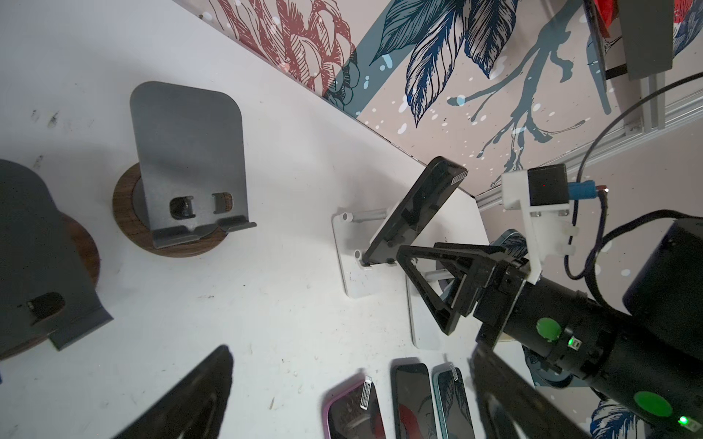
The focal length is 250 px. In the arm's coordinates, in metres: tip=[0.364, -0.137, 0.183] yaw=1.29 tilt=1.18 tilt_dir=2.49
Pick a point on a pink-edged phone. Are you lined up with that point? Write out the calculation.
Pink-edged phone: at (350, 412)
Spot straight below the gripper: (214, 370)
Error right in the picture ≈ 0.139 m
Error up in the picture ≈ -0.033 m
Picture right, in the arm's axes = (cos(yaw), sin(yaw)) = (cos(1.29), sin(1.29)) = (0.277, 0.961)
Picture up, in the arm's axes = (-sin(yaw), cos(yaw)) = (-0.961, 0.277)
Move = error right * picture right + error up * picture up = 0.139 * (0.277, 0.961) + (-0.033) * (-0.961, 0.277) = (0.070, 0.124) m
Target = tip + move = (0.364, -0.137) + (0.070, 0.124) = (0.434, -0.013) m
Length of the move = sqrt(0.070^2 + 0.124^2) = 0.142 m
Lined up (within 0.02 m)? 0.142 >= 0.02, so no
